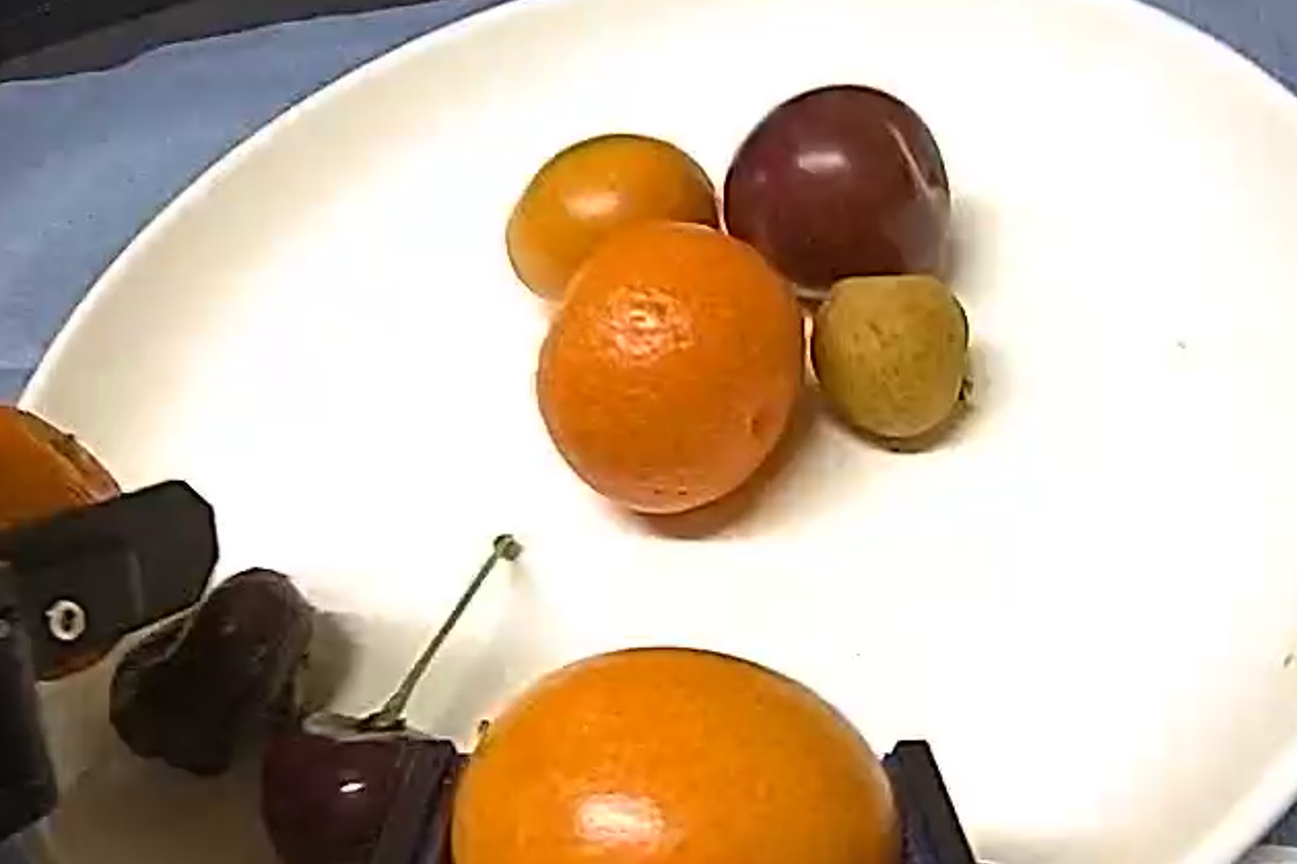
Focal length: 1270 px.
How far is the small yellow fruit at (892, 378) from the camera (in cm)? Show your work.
Real span ~ 2.8 cm
Opposite edges: (886, 277), (897, 450)
Span in the image = sqrt((897 - 886)**2 + (450 - 277)**2) = 173 px
Distance from the camera = focal length * real span / span in the image = 1270 * 2.8 / 173 = 20.6 cm
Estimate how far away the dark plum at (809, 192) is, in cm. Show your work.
Real span ~ 4.0 cm
Opposite edges: (722, 209), (943, 167)
Span in the image = sqrt((943 - 722)**2 + (209 - 167)**2) = 225 px
Distance from the camera = focal length * real span / span in the image = 1270 * 4.0 / 225 = 22.6 cm
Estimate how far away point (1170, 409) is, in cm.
20.2
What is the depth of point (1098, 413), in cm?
20.6
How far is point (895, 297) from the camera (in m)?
0.200
